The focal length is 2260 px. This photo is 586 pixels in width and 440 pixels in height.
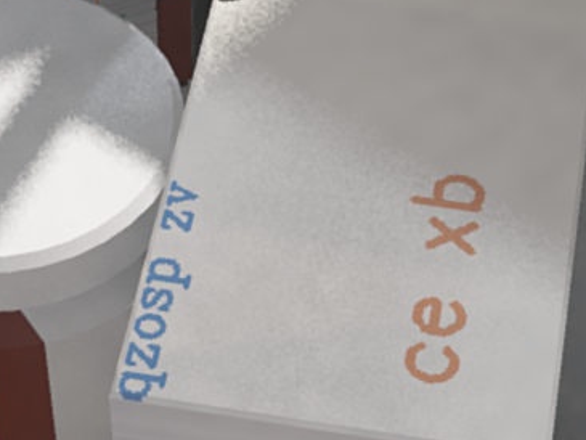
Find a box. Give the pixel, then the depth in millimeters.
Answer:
(350, 347), 324 millimeters

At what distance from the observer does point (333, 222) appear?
1.111 ft

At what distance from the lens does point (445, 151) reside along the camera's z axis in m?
0.348

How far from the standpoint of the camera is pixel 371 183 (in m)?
0.344

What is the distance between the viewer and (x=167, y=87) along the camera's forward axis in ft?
1.330

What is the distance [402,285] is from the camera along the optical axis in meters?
0.332
